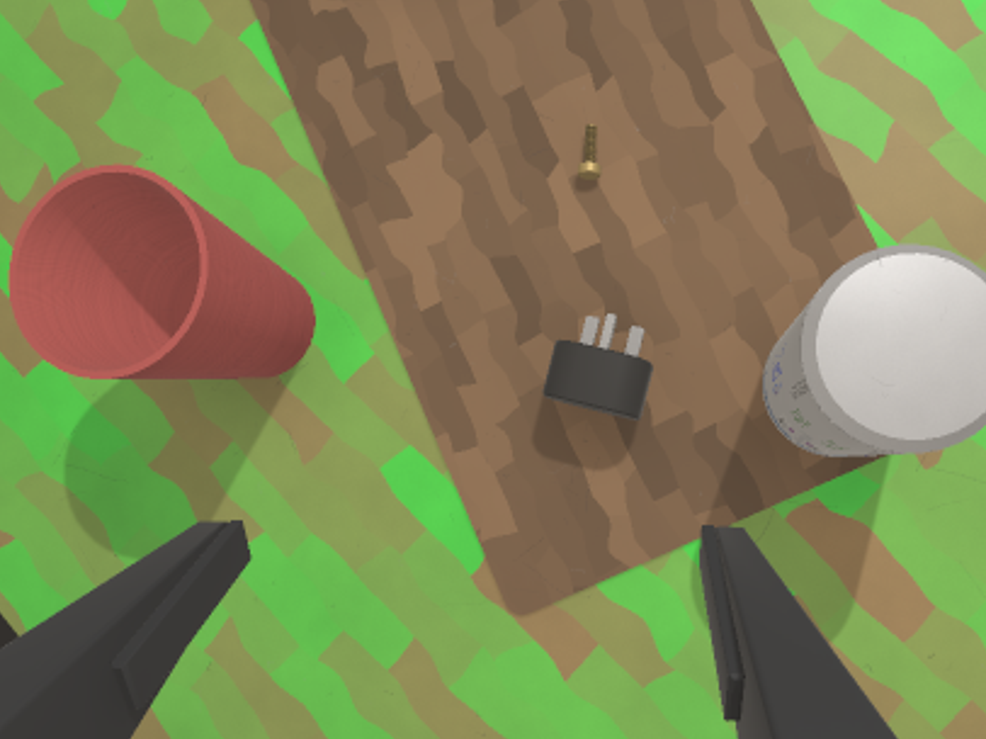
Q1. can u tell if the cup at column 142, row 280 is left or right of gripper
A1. left

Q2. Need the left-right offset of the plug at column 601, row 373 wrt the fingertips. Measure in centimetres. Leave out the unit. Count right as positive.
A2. 1.6

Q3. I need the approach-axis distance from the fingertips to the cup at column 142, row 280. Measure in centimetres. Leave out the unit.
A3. 23.8

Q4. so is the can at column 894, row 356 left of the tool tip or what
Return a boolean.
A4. False

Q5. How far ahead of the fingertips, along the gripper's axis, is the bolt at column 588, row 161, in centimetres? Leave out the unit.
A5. 29.0

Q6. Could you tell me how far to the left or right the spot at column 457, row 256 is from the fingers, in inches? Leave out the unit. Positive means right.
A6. -2.3

